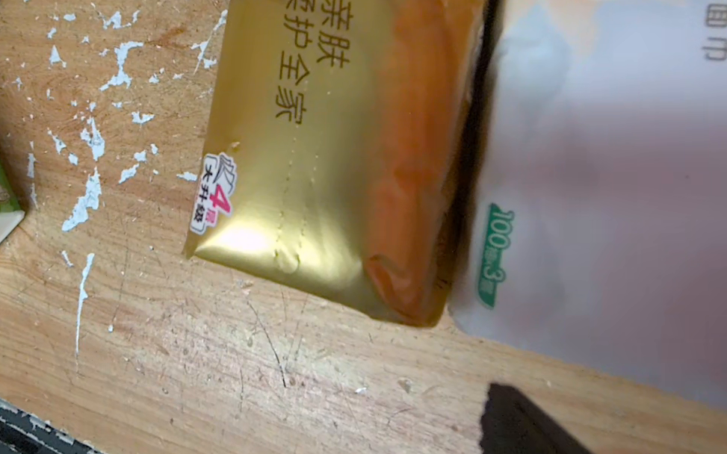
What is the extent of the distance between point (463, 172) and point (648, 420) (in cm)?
10.3

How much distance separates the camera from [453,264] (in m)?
0.175

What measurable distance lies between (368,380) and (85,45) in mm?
221

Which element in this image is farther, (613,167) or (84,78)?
(84,78)

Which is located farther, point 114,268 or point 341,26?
point 114,268

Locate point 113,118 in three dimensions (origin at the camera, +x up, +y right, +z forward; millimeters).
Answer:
(54, -136, 249)

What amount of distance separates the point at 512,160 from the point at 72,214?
225 mm

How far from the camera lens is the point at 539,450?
9.5cm

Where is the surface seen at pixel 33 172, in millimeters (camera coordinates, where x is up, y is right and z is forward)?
(27, -193, 261)

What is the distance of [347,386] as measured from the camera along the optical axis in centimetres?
22.9

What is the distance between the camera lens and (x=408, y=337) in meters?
0.224

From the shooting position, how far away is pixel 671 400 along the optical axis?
209 millimetres

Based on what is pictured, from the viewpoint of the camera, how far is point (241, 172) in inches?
6.03

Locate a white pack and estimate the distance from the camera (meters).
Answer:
(701, 120), 0.150 meters

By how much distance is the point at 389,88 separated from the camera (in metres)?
0.147

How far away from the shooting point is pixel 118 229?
0.250 metres

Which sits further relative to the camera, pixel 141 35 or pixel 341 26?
pixel 141 35

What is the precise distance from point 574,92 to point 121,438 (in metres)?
0.245
